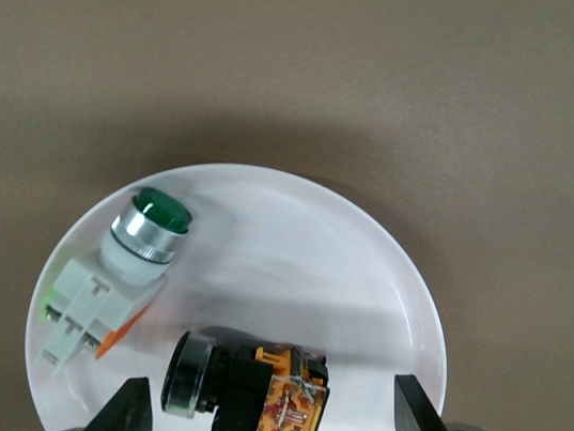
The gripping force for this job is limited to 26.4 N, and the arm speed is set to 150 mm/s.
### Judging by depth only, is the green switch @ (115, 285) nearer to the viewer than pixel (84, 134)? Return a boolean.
True

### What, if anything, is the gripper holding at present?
Nothing; its fingers are open

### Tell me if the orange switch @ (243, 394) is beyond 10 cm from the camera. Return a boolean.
True

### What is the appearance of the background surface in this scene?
A plain brown surface

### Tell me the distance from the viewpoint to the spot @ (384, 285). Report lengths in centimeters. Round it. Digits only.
18

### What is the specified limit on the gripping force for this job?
26.4 N

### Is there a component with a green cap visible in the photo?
Yes

